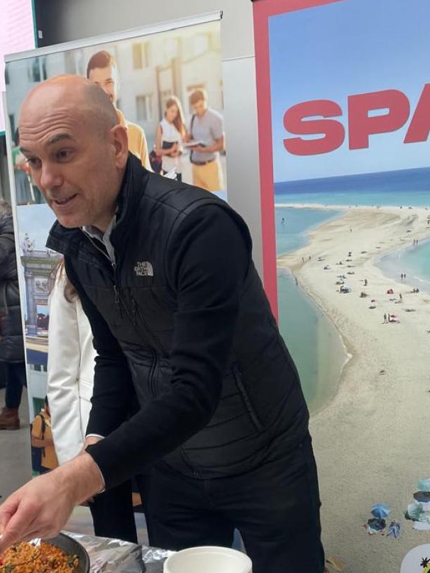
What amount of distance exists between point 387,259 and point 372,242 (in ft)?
0.24

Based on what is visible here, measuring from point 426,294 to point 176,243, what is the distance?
1002 mm

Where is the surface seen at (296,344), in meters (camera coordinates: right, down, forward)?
(0.27, 0.19, 2.51)

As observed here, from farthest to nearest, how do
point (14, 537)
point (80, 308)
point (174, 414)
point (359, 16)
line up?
point (80, 308) > point (359, 16) > point (174, 414) > point (14, 537)

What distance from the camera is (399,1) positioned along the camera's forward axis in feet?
7.12

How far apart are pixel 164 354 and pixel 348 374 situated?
918 millimetres

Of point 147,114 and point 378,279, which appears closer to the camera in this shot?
point 378,279

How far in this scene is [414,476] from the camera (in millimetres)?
2253

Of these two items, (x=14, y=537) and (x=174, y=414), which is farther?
(x=174, y=414)

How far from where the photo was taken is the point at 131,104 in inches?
118

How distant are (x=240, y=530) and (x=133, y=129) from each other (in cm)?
175

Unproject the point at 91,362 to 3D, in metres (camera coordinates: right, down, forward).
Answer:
(-0.45, 0.28, 2.78)

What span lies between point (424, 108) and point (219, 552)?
139 centimetres

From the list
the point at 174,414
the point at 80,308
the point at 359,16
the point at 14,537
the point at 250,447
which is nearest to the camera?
the point at 14,537

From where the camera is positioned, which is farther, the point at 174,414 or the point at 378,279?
the point at 378,279

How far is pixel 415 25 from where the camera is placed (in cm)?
215

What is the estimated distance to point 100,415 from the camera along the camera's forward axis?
182 centimetres

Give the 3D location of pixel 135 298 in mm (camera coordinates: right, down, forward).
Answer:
(-168, 27, 1623)

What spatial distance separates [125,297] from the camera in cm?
164

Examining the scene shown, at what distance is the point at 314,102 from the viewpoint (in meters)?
2.35

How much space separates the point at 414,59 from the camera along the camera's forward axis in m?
2.16

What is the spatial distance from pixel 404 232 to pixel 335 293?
0.28 meters

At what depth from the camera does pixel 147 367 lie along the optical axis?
169 centimetres
